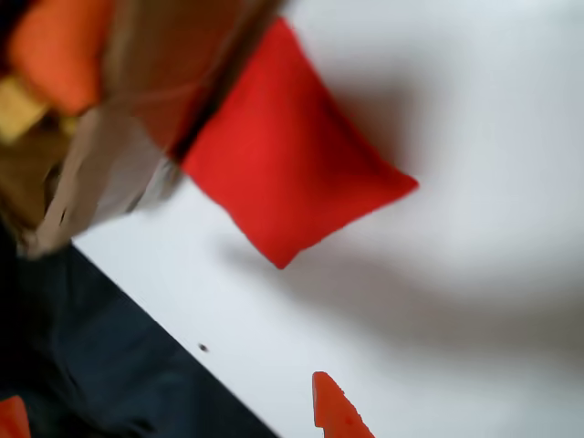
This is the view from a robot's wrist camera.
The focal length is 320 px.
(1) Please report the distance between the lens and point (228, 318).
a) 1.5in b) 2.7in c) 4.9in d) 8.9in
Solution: d
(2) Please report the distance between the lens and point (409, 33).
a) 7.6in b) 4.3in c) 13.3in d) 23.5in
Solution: b
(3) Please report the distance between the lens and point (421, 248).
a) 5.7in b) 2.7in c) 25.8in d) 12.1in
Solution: a
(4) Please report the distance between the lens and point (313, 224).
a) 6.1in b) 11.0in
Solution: a
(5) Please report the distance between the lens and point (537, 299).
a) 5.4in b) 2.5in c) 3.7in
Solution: a
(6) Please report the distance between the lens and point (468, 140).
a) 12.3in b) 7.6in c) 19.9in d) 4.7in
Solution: d
